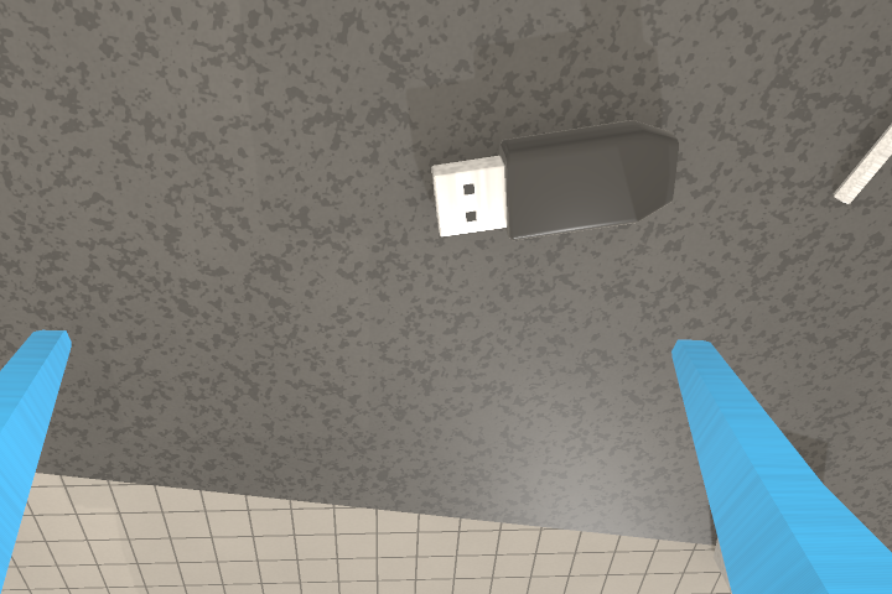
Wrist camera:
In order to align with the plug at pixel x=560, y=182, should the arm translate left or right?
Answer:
right
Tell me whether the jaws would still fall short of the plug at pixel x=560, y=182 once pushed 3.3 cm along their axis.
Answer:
nope
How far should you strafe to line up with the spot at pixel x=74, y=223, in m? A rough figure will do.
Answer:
left: 0.05 m
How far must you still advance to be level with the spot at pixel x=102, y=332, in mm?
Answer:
approx. 12 mm
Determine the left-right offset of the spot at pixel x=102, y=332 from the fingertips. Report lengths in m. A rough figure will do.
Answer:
left: 0.06 m
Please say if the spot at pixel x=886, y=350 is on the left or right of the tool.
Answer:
right
